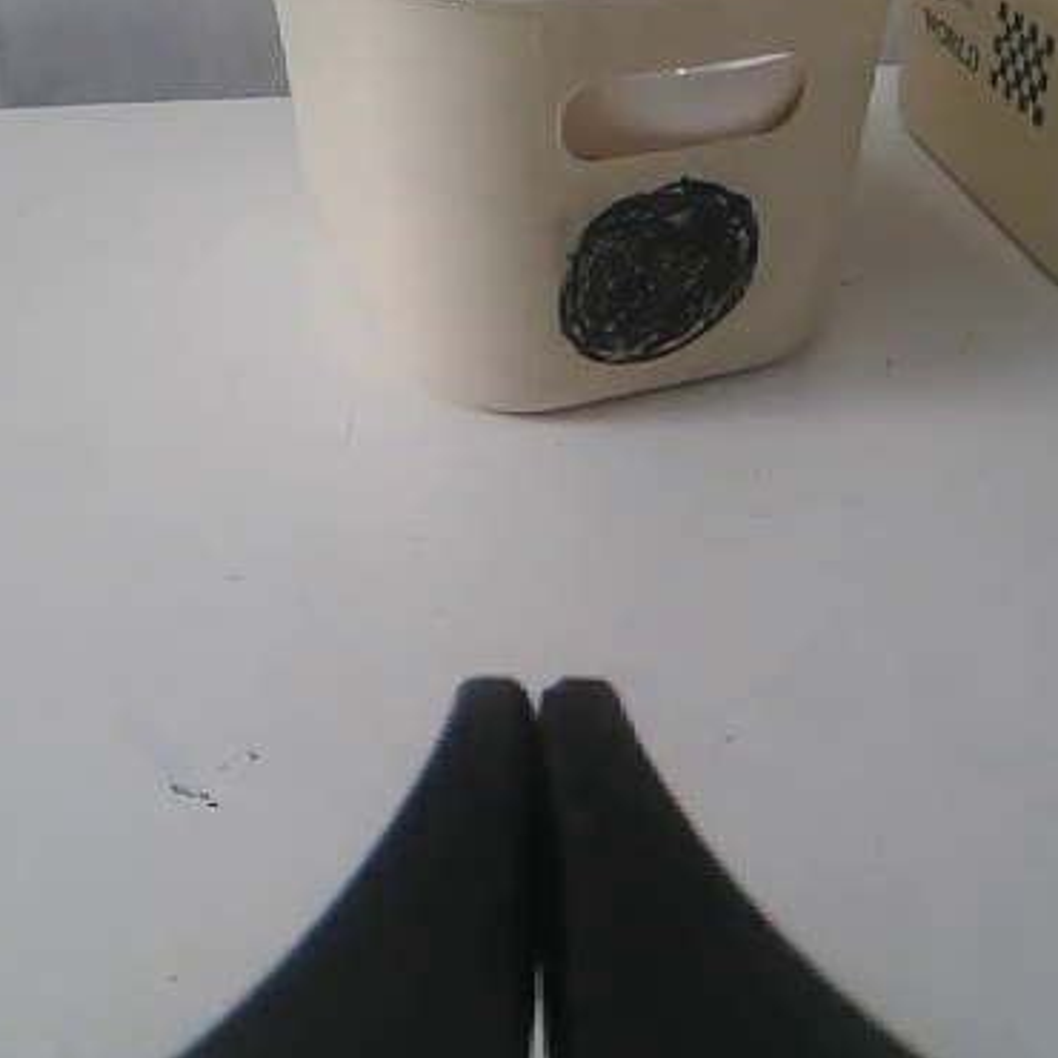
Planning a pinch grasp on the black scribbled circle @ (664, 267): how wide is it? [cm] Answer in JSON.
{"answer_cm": 6.6}
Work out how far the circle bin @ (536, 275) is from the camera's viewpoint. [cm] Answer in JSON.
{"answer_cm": 42.8}
